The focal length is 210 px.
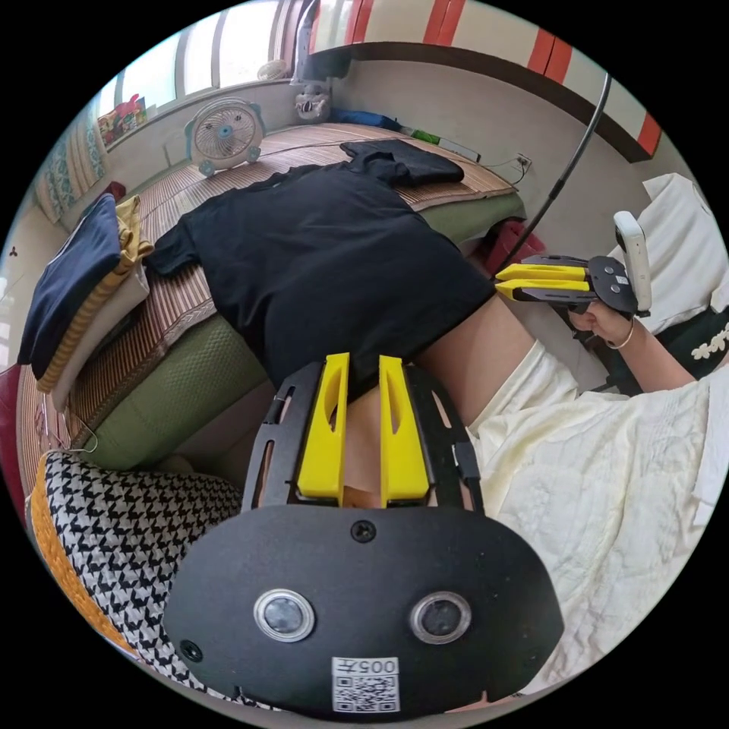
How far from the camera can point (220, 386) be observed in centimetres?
30.6

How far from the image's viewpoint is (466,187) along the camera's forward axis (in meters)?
0.557

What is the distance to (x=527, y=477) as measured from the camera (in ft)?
0.457

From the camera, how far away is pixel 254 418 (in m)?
0.618

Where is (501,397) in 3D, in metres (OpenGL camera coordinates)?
(0.165, -0.035, -0.229)

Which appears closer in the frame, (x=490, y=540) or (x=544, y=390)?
(x=490, y=540)

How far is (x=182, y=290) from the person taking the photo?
27.5 cm

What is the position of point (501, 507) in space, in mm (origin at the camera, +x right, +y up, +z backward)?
(115, -118, -137)

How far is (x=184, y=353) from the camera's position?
25.9cm

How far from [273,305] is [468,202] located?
2.337 feet

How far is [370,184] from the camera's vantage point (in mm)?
435

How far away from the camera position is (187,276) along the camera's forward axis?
288 mm

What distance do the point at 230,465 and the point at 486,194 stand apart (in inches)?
54.13

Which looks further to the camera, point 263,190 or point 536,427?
point 263,190

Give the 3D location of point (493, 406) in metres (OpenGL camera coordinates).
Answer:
(0.156, -0.046, -0.232)

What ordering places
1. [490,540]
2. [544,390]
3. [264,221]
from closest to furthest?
[490,540] < [544,390] < [264,221]

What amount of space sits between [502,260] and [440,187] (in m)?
0.764

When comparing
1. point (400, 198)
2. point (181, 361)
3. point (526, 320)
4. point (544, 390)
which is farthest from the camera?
point (526, 320)

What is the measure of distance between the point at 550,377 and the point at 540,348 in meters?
0.042

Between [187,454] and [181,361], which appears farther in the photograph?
[187,454]

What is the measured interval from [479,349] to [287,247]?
33.3cm

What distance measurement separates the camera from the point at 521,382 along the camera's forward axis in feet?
0.729

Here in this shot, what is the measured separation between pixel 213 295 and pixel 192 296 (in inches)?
1.98
